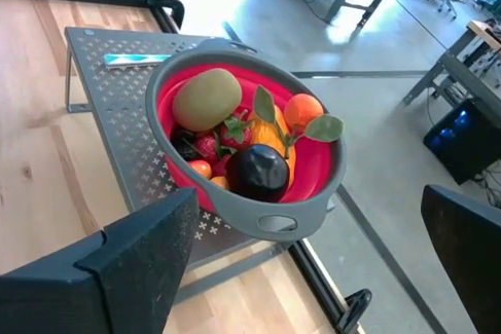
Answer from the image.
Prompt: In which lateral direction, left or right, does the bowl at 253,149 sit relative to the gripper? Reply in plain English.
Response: Left, no doubt.

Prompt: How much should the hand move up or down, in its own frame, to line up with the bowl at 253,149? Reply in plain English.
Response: Shift 2.0 inches down.

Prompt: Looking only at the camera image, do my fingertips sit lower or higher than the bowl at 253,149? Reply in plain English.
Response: In the camera image, the fingertips appear lower than the bowl at 253,149.

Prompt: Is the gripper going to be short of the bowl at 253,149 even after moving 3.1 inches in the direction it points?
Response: yep

